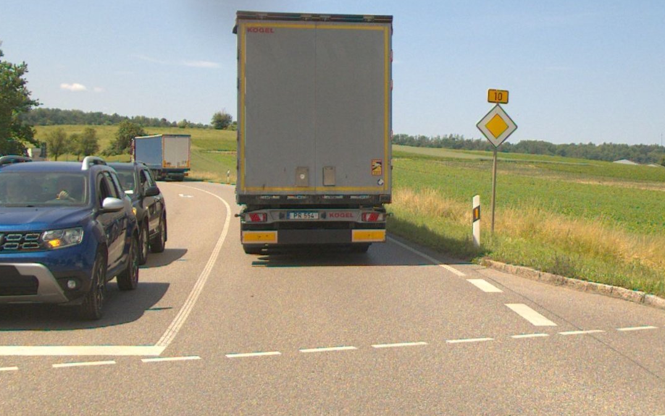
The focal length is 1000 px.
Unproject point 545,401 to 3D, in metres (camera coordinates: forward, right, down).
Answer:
(6.90, 1.48, 1.29)

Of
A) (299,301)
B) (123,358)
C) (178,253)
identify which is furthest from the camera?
(178,253)

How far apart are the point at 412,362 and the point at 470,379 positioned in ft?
2.62

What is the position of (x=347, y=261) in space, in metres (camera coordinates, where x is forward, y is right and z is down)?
(17.73, 0.27, 0.89)

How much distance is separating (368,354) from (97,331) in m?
2.82

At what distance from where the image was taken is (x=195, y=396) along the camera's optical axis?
7.13 meters

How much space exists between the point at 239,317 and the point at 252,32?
236 inches

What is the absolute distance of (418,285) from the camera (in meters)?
14.0

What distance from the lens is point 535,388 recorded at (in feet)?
24.1

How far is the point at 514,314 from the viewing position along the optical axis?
1112 centimetres

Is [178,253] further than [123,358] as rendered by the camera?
Yes

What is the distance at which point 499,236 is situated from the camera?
20.7 meters

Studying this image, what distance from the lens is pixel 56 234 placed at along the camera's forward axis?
10220 millimetres

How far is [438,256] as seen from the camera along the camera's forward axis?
18462 millimetres

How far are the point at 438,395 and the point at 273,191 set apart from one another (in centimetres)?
920

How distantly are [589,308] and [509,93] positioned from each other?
319 inches

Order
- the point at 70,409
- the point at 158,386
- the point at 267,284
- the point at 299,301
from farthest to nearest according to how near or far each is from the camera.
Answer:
the point at 267,284
the point at 299,301
the point at 158,386
the point at 70,409

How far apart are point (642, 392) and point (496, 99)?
39.9 feet

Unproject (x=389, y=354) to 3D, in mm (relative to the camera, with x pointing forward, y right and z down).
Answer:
(8854, 513, 1232)

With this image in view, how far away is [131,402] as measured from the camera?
7.00 meters

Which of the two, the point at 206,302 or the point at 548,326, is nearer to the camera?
the point at 548,326

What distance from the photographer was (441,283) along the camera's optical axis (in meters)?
14.1
